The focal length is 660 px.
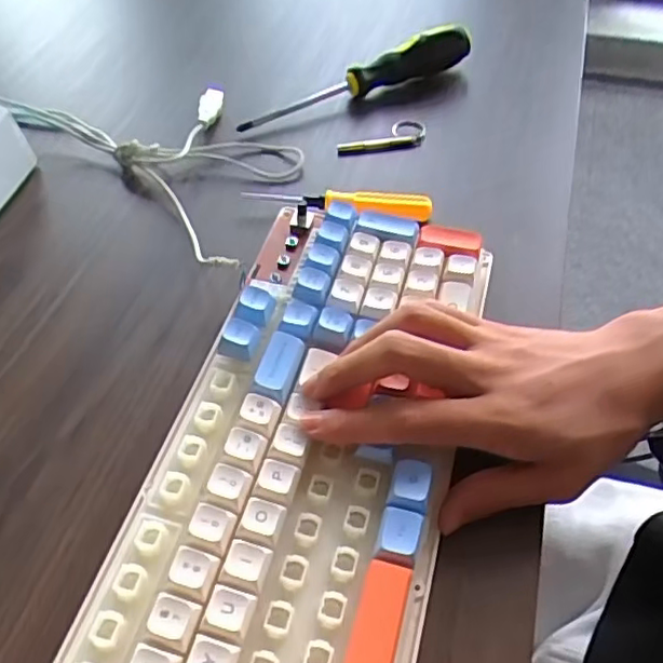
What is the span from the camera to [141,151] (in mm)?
466

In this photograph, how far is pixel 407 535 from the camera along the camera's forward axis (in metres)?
0.273

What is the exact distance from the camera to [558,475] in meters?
0.295

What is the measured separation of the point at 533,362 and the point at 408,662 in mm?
140

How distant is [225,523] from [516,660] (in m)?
0.130

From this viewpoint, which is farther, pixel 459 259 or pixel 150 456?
pixel 459 259

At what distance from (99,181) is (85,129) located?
4.9 cm

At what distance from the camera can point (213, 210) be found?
1.487 feet

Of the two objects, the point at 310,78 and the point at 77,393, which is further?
the point at 310,78

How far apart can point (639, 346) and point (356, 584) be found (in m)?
0.173

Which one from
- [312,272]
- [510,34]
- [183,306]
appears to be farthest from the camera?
[510,34]

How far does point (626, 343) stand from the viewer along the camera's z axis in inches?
12.58

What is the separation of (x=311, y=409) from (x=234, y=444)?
1.59 inches

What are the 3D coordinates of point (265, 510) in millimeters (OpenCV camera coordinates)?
(-28, 75, 279)

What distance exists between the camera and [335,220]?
38.3 cm

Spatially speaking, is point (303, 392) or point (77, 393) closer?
point (303, 392)

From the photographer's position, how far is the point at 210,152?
0.481 metres

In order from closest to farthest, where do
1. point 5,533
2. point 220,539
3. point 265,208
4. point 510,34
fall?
point 220,539 < point 5,533 < point 265,208 < point 510,34

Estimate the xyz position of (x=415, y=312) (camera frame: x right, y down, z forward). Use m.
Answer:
(0.038, -0.009, 0.304)

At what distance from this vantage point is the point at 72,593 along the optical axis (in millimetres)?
293

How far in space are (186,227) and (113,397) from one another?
0.392 ft

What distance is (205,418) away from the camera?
319mm

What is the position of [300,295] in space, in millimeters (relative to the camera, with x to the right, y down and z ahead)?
(-16, -19, 353)
